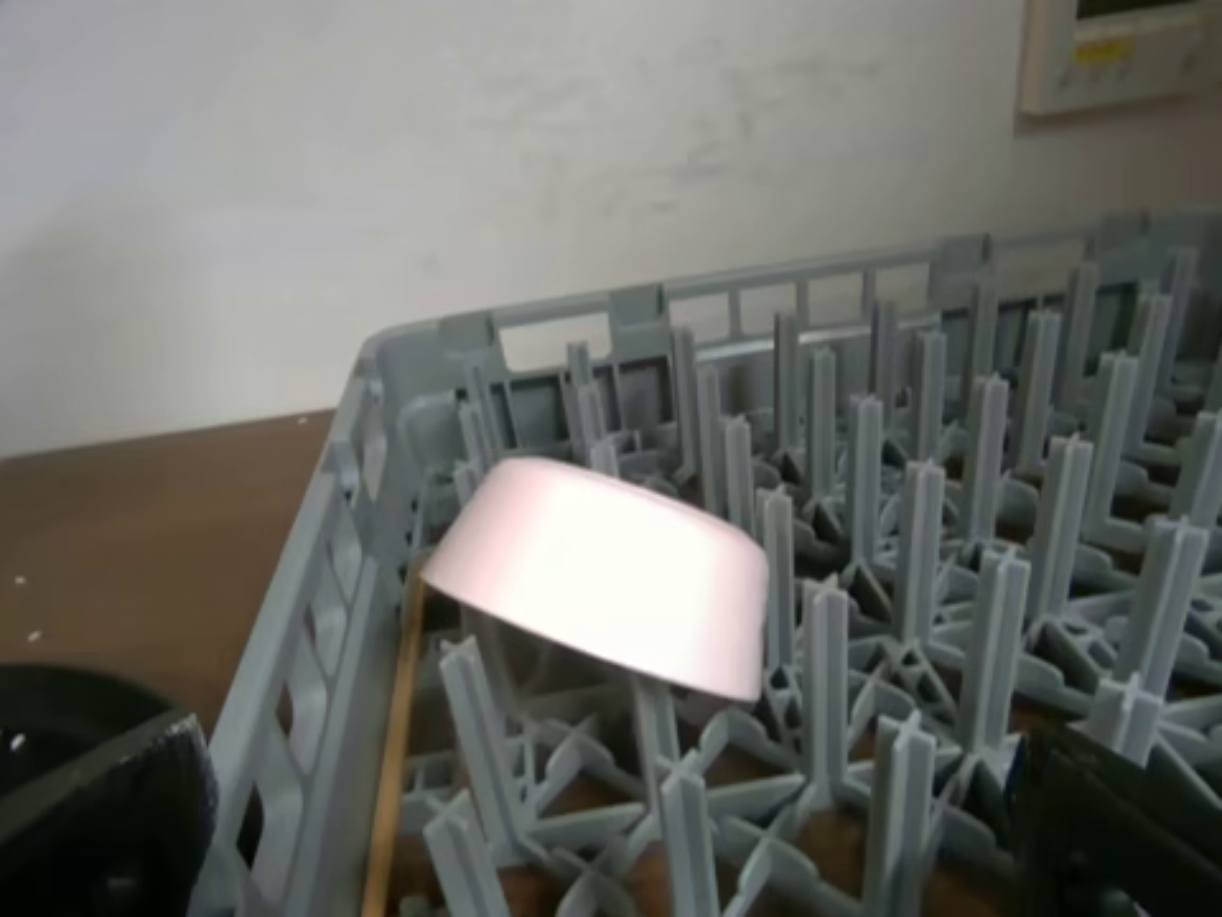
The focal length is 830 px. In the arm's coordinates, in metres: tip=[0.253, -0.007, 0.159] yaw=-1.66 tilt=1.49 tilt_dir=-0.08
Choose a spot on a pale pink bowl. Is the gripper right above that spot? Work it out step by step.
Pale pink bowl: pixel (591, 561)
Going straight down, the gripper lands: below the picture
Gap right in the picture: about -0.011 m
Gap up in the picture: about 0.125 m
Picture right, in the arm's axes = (cos(yaw), sin(yaw)) = (cos(-1.66), sin(-1.66)) = (-0.089, -0.996)
Picture up, in the arm's axes = (-sin(yaw), cos(yaw)) = (0.996, -0.089)
Move = gap right * picture right + gap up * picture up = -0.011 * (-0.089, -0.996) + 0.125 * (0.996, -0.089) = (0.125, 0.000) m
Target = tip + move = (0.253, -0.007) + (0.125, 0.000) = (0.378, -0.007) m
Length of the move = sqrt(0.125^2 + 0.000^2) = 0.125 m
Lined up (within 0.02 m)? 0.125 >= 0.02, so no
